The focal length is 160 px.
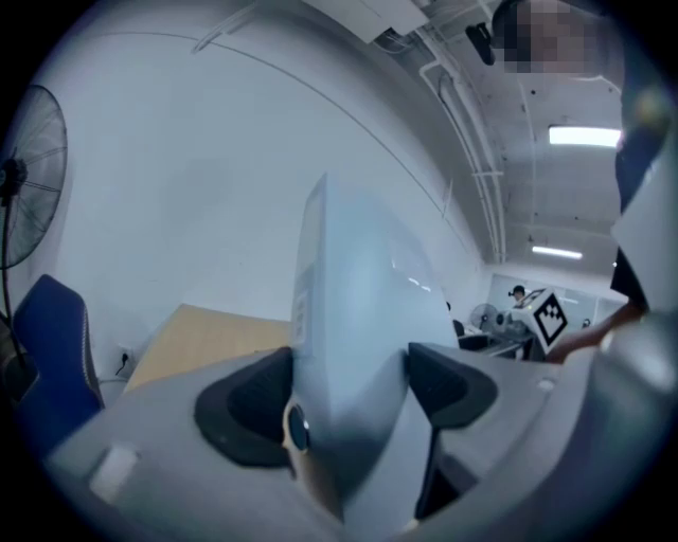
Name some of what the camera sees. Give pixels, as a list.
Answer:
- folder (356, 348)

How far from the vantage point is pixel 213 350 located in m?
0.388

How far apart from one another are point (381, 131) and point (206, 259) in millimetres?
1458

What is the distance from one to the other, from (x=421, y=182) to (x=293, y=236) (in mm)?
1360

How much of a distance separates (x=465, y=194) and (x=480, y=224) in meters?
1.118

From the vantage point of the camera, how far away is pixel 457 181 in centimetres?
190.3

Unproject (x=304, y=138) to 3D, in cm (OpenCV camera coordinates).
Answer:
(-22.3, -72.8, 72.6)

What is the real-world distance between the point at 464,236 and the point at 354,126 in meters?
2.297

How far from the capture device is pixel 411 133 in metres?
1.242

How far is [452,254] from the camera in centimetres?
198.4

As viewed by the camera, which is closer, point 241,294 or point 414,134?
point 241,294

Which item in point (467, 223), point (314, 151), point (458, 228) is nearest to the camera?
point (314, 151)

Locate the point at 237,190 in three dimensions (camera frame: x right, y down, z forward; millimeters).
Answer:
(-489, -362, 607)

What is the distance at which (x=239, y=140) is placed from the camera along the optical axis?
55.2cm

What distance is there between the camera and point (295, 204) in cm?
77.7

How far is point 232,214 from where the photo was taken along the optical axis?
2.022ft

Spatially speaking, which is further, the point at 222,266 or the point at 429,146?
the point at 429,146

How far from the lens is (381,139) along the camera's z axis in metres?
1.033
